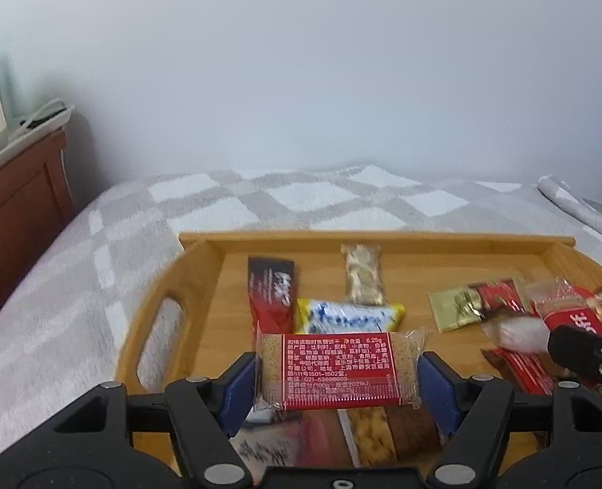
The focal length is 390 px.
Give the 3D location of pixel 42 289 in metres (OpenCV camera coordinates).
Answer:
(-0.276, 0.043, 0.351)

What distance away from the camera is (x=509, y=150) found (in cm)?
54.3

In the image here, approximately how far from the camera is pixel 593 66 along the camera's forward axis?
0.44 meters

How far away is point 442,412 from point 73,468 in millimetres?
98

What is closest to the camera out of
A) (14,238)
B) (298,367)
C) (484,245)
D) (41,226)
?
(298,367)

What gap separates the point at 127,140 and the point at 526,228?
1.923 feet

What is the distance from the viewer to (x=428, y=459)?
0.18 meters

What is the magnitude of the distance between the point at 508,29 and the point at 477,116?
0.14 meters

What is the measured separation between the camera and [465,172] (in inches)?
22.55

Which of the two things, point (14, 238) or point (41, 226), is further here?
point (41, 226)

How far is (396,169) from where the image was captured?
0.58 metres

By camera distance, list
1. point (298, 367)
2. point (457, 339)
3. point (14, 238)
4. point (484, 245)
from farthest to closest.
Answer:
point (14, 238)
point (484, 245)
point (457, 339)
point (298, 367)

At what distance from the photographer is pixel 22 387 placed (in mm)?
242

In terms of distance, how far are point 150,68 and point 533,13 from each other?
55.7 cm

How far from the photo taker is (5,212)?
0.39 metres

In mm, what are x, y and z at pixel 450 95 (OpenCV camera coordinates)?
(210, -217, 508)

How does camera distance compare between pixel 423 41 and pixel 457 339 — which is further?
pixel 423 41

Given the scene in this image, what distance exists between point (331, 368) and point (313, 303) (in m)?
0.12

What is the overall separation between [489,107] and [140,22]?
0.53 m

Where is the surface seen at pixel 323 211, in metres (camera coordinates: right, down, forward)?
(0.024, -0.037, 0.437)

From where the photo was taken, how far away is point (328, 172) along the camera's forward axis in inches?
23.27

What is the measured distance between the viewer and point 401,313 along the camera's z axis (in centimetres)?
26.4
